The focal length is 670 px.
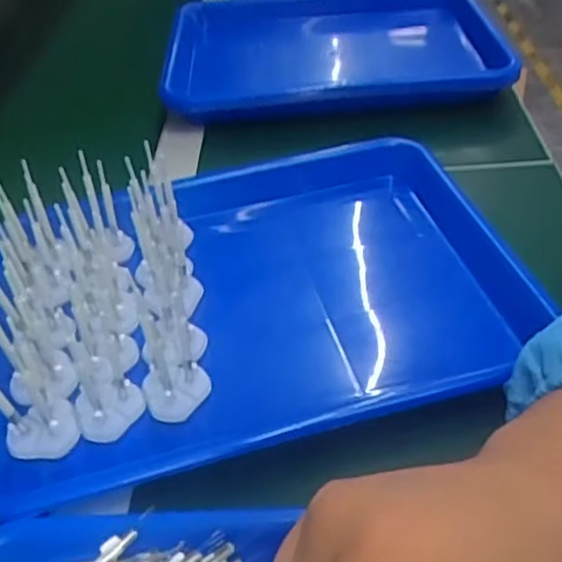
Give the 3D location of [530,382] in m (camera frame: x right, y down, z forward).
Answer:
(0.113, 0.046, 0.302)

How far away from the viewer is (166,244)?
451 millimetres

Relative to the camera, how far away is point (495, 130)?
24.40 inches

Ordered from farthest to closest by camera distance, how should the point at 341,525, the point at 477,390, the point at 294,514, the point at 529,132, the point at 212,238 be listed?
the point at 529,132
the point at 212,238
the point at 477,390
the point at 294,514
the point at 341,525

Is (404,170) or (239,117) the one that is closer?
(404,170)

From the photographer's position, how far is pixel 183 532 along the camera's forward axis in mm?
308

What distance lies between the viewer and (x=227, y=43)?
0.760m

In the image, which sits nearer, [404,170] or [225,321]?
[225,321]

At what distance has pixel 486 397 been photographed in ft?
1.175

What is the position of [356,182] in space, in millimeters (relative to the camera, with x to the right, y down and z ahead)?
(60, -79, 534)

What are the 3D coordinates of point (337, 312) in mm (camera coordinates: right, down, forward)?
(37, 20, 440)

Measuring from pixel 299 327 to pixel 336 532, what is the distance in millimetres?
244

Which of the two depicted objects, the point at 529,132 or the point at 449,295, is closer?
the point at 449,295

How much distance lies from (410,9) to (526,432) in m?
0.627

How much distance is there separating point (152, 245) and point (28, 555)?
202mm

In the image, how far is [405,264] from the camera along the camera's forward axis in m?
0.466

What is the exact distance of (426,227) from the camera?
0.497 meters

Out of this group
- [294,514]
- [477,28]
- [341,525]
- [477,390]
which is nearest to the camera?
[341,525]

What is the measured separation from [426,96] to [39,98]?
1146 mm

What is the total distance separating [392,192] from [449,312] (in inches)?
5.67

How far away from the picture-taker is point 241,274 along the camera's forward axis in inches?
18.63

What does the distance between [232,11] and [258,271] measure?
1.410 feet

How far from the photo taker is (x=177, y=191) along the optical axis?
0.511 meters
